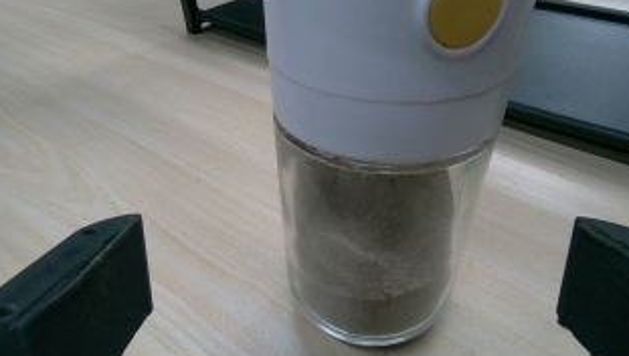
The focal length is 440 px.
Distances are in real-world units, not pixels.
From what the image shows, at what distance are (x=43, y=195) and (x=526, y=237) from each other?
224mm

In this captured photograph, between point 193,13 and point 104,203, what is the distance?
0.706 ft

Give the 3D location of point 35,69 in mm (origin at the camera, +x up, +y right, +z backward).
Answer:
(78, -201, -317)

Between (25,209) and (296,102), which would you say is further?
(25,209)

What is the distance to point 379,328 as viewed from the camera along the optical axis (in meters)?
0.14

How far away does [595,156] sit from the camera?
23.7 cm

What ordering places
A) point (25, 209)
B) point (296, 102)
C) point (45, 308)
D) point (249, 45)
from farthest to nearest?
point (249, 45)
point (25, 209)
point (296, 102)
point (45, 308)

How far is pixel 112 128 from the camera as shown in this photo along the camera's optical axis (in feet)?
0.84

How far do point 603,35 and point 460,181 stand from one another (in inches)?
11.99

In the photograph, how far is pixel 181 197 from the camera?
208 millimetres

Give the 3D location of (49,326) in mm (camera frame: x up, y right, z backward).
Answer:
(-21, -37, -60)

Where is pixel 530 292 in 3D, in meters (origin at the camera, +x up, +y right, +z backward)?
(-0.044, 0.083, -0.166)

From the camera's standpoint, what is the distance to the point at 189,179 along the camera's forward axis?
0.721 feet

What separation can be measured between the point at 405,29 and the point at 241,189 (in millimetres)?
151

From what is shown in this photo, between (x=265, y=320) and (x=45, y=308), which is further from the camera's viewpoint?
(x=265, y=320)

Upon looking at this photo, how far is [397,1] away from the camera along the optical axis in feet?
0.24

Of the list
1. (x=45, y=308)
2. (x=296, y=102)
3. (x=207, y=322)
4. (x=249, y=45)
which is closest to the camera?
(x=45, y=308)

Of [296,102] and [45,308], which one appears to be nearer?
[45,308]

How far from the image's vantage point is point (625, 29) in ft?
1.10

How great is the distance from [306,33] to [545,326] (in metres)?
0.14

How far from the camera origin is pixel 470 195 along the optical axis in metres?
0.11

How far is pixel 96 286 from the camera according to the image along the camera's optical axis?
0.07 meters
